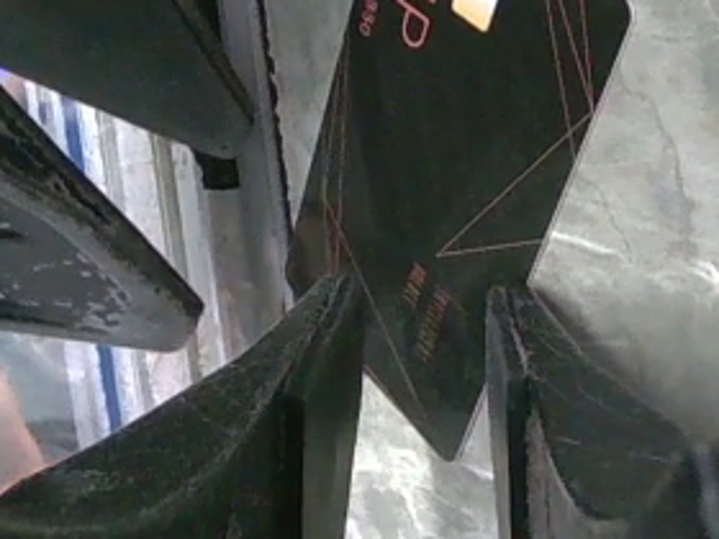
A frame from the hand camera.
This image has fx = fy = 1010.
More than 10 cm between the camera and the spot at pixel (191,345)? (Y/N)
Y
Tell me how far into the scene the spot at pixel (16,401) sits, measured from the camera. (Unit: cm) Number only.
36.2
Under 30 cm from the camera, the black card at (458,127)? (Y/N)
Y
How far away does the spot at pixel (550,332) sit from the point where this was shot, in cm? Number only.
11.6
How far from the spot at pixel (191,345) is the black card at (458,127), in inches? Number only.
4.4
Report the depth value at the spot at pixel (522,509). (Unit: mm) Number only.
96
